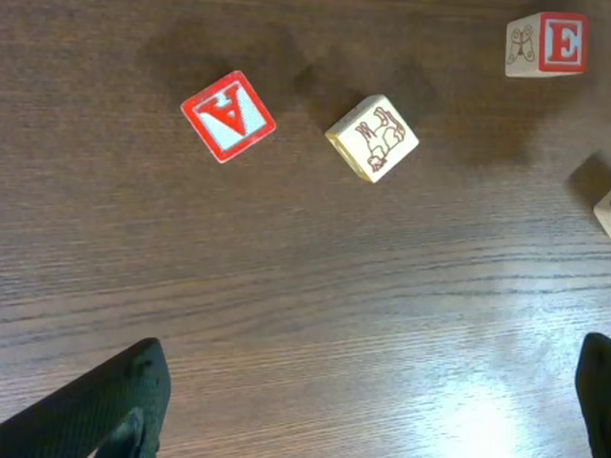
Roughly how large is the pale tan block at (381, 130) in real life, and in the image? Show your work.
Physical span ~ 3.4 cm
Opposite edges: (347, 160), (400, 114)
Span in pixels = sqrt((400 - 347)**2 + (160 - 114)**2) = 70 px
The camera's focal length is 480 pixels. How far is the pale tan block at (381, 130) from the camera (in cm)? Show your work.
Distance from the camera = focal length * physical span / span in pixels = 480 * 3.4 / 70 = 23.3 cm
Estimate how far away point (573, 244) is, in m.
0.308
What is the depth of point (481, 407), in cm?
30.6
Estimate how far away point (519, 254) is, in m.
0.297
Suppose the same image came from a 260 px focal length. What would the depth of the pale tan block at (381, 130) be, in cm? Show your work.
Distance from the camera = focal length * physical span / span in pixels = 260 * 3.4 / 70 = 12.6 cm
